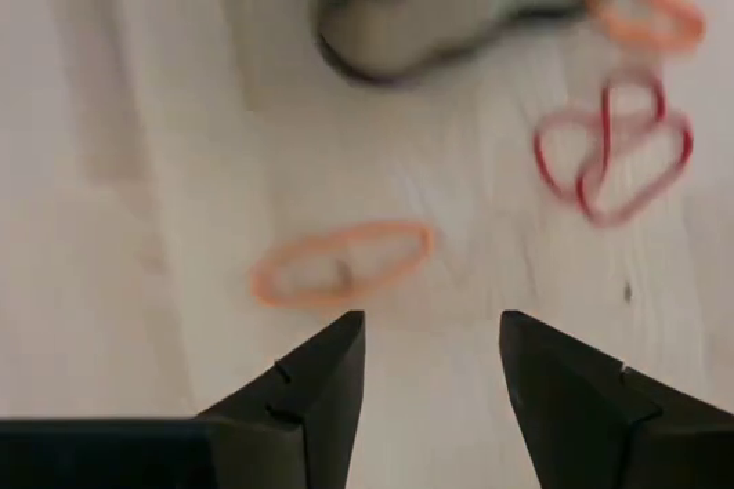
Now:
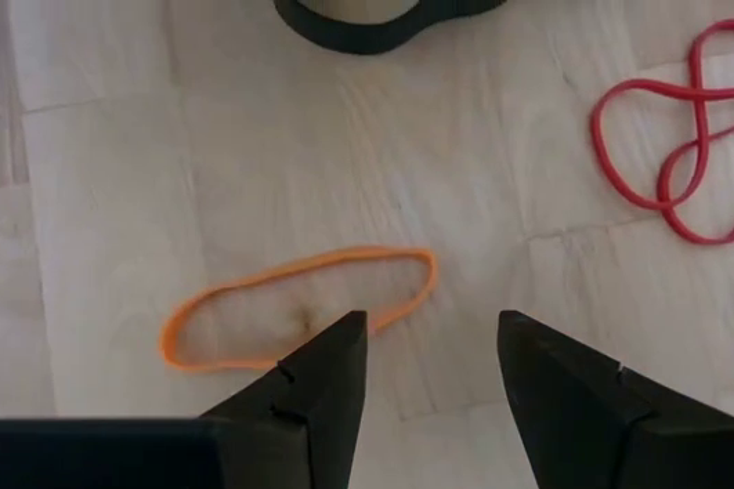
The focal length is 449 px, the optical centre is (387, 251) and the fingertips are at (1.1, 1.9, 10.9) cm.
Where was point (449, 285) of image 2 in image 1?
[439, 248]
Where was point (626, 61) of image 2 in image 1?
[561, 97]
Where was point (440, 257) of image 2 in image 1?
[432, 230]
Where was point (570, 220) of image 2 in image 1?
[518, 206]
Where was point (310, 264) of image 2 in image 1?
[348, 237]
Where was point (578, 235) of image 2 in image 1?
[523, 216]
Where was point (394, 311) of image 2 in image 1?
[403, 267]
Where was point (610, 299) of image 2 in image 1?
[542, 259]
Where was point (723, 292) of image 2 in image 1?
[614, 255]
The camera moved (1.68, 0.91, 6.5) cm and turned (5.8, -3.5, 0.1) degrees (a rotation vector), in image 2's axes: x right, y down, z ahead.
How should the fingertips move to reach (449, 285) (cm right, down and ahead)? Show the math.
In image 1: (439, 248)
Lens distortion: small
Without the rotation = (439, 248) rotated by (-5.8, 3.5, -0.1) degrees = (467, 294)
Shift in x = 467 − 449 = 18 px
Pixels from centre = 467 − 387 = 80 px
Depth = (focal length × move right − pixels from centre × move ahead) ÷ shift = (449 × 1.68 − 80 × 6.5) ÷ 18 = (754.32 − 520) ÷ 18 = 234.32 ÷ 18 = 13.0 cm
Right of the camera = (x − centre x) × depth ÷ focal length = (449 − 387) × 13.0 ÷ 449 = 1.8 cm
Down from the camera = (y − centre y) × depth ÷ focal length = (285 − 251) × 13.0 ÷ 449 = 1.0 cm
Offset = (right, down, depth) − fingertips = (1.8, 1.0, 13.0) − (1.1, 1.9, 10.9) = (0.7, -0.9, 2.1) cm
If I closed now, would that point be between the fingertips? no
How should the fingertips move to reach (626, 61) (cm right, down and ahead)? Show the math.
In image 1: (561, 97)
Lens distortion: small
Without the rotation = (561, 97) rotated by (-5.8, 3.5, -0.1) degrees = (587, 143)
Shift in y = 143 − 61 = 82 px
Pixels from centre = 143 − 251 = -108 px
Depth = (focal length × move down − pixels from centre × move ahead) ÷ shift = (449 × 0.91 − (-108) × 6.5) ÷ 82 = (408.59 − (-702)) ÷ 82 = 1110.59 ÷ 82 = 13.5 cm
Right of the camera = (x − centre x) × depth ÷ focal length = (626 − 387) × 13.5 ÷ 449 = 7.2 cm
Down from the camera = (y − centre y) × depth ÷ focal length = (61 − 251) × 13.5 ÷ 449 = -5.7 cm
Offset = (right, down, depth) − fingertips = (7.2, -5.7, 13.5) − (1.1, 1.9, 10.9) = (6.1, -7.6, 2.6) cm
If I closed now, would that point be between the fingertips? no
